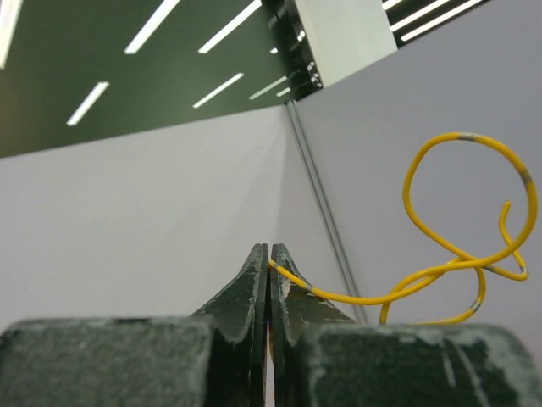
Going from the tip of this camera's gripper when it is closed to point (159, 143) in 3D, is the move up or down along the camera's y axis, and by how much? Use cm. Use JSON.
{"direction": "up", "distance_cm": 15.0}

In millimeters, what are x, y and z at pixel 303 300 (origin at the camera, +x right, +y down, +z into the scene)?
(8, 23, 88)

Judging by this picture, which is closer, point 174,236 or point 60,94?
point 174,236

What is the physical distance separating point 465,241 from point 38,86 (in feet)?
8.198

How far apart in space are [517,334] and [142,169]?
933 mm

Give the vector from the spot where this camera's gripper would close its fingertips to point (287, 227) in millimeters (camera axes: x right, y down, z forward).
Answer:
(46, 47, 857)

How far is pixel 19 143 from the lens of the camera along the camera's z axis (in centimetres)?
216.7

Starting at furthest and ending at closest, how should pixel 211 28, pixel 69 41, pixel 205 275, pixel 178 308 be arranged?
1. pixel 211 28
2. pixel 69 41
3. pixel 205 275
4. pixel 178 308

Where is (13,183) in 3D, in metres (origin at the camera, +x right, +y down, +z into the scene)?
(-0.437, -0.034, 0.621)

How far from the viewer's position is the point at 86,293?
66.4 centimetres

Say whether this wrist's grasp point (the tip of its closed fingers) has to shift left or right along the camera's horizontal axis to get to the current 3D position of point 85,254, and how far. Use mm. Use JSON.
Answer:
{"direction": "left", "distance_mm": 342}

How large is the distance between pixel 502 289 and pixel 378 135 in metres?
0.467

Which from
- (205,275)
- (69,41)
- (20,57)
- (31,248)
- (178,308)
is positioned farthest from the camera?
(69,41)

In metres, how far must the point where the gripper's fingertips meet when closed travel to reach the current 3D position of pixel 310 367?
0.116

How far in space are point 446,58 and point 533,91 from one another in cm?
18.1

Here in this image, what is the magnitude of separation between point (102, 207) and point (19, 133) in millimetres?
1920

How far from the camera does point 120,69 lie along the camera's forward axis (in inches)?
102.37

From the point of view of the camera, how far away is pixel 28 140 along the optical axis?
7.216 feet

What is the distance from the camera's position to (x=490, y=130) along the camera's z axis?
29.80 inches

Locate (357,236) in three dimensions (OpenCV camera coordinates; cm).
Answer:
(25.5, 9.6, 107.2)

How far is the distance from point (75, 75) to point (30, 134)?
1.618ft

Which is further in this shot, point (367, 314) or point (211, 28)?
point (211, 28)

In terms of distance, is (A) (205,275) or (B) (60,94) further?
(B) (60,94)

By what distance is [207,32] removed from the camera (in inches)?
122.57

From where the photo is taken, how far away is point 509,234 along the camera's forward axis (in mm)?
791

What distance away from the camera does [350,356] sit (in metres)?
0.031

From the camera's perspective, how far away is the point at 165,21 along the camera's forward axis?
286.6 centimetres
